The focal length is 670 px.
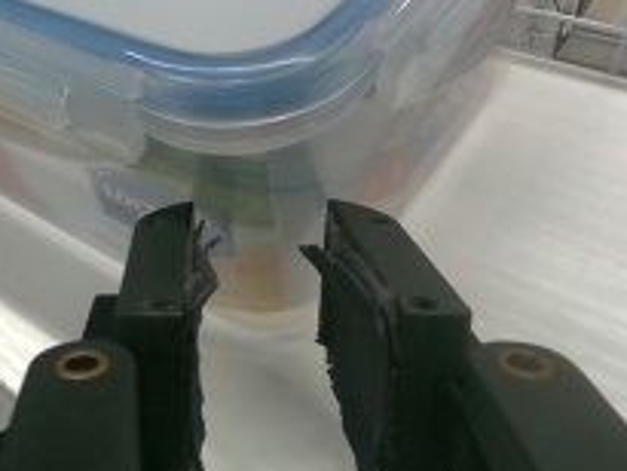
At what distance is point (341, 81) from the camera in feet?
0.252

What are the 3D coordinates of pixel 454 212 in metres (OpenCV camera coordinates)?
(0.030, -0.005, 0.155)

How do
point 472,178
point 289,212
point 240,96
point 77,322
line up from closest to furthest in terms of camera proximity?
point 240,96 → point 289,212 → point 77,322 → point 472,178

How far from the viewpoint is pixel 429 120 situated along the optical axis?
128mm

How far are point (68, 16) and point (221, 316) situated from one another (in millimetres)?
62

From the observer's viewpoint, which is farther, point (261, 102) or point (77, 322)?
point (77, 322)

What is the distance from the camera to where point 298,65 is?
0.239 ft

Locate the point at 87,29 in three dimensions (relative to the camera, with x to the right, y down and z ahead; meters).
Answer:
(-0.028, -0.026, 0.079)

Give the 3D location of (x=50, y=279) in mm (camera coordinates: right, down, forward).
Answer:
(-59, 10, 144)

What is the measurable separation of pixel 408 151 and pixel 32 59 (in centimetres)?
6.8

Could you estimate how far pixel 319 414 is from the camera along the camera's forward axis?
12.3 cm

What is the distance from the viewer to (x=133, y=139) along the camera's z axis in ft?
0.262

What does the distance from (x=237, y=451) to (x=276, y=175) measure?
0.056 metres

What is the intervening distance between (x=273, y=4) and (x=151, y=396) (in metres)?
0.048

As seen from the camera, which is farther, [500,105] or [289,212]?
[500,105]

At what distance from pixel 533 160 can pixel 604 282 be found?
36 mm

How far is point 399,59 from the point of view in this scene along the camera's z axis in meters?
0.091

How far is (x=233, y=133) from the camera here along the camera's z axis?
0.243ft

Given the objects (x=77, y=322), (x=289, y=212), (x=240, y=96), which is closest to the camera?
(x=240, y=96)

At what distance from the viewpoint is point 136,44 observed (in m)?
0.076

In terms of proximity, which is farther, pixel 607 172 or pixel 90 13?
pixel 607 172

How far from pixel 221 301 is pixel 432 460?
0.169 feet

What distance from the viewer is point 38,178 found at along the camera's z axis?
132 millimetres
